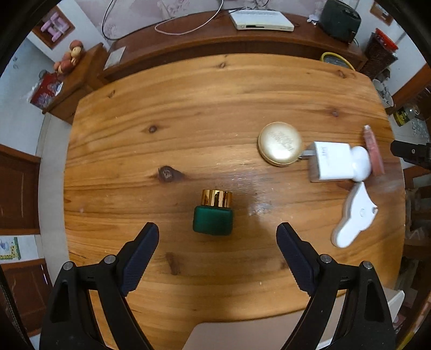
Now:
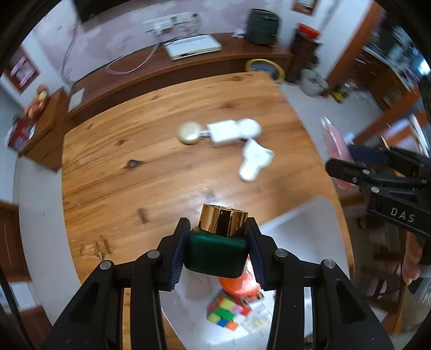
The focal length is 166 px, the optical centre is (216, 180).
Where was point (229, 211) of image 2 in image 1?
moved
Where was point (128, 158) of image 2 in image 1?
[162, 161]
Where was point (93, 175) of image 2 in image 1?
[104, 173]
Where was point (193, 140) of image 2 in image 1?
[285, 162]
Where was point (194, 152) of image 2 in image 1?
[278, 181]
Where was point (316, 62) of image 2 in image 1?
[386, 75]
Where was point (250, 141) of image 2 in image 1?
[360, 186]
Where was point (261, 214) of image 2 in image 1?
hidden
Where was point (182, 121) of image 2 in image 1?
[265, 117]
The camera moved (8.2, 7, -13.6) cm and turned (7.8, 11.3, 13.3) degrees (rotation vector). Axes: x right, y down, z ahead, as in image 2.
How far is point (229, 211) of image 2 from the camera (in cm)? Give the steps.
In image 1: it moved, so can't triangulate
Depth ≈ 9.6 cm
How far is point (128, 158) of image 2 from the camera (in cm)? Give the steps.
In image 1: (162, 161)
Lens distortion: too large to triangulate
Depth ≈ 31.8 cm
